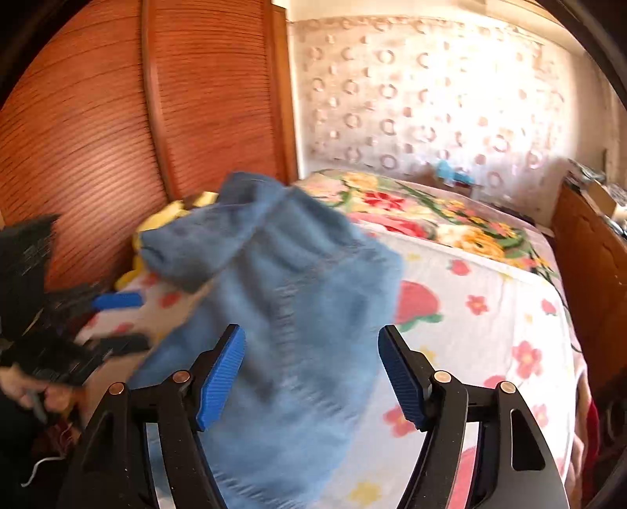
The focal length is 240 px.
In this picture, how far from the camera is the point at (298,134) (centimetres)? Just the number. 213.5
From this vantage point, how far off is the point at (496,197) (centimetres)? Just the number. 144.9
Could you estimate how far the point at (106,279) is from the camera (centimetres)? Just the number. 67.0
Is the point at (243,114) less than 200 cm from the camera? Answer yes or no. yes
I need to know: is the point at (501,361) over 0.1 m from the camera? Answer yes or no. yes
